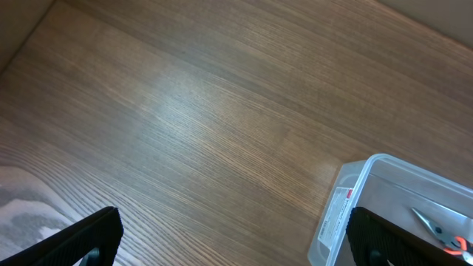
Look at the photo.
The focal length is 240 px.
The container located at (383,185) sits 37.8 cm from the camera.
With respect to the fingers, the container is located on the right.
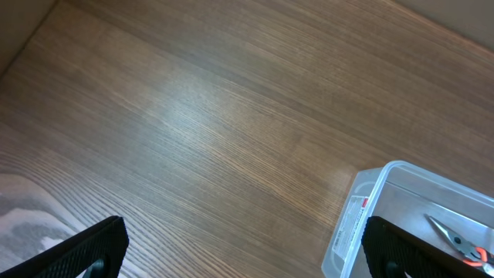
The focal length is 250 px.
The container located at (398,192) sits 37.8 cm from the camera.
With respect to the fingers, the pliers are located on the right.
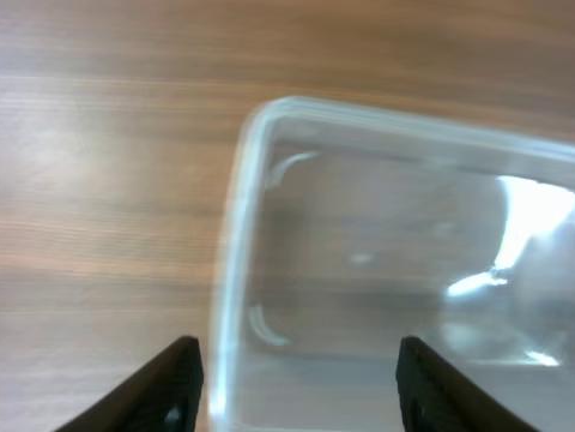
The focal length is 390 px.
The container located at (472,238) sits 31.5 cm from the camera.
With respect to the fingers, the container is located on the right.
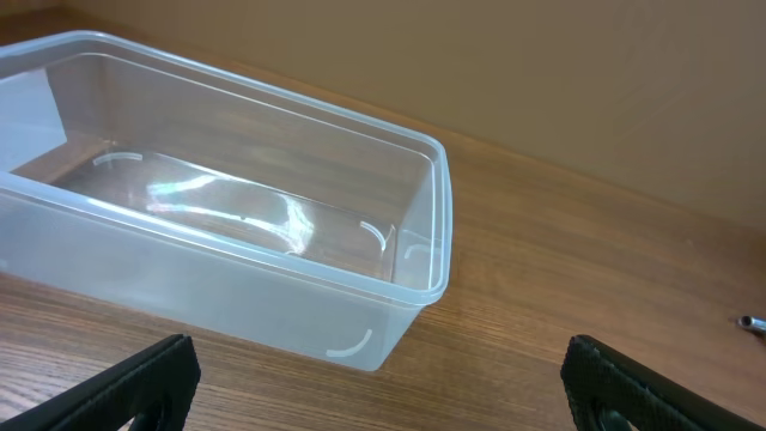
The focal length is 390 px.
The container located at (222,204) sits 34.7 cm from the camera.
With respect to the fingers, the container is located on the left.
